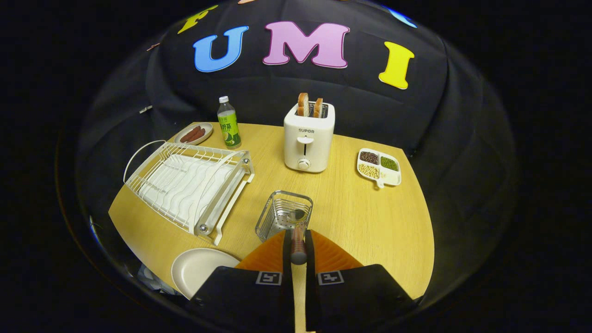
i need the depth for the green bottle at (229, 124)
Approx. 40.5 centimetres
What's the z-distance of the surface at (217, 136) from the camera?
Approx. 54.5 centimetres
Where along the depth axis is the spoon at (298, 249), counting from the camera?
Approx. 10.3 centimetres
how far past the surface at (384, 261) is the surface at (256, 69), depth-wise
Approx. 25.6 centimetres
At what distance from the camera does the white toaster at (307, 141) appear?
Approx. 31.8 centimetres
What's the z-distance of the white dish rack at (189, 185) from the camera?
Approx. 34.0 centimetres
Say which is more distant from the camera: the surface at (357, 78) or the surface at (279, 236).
The surface at (357, 78)
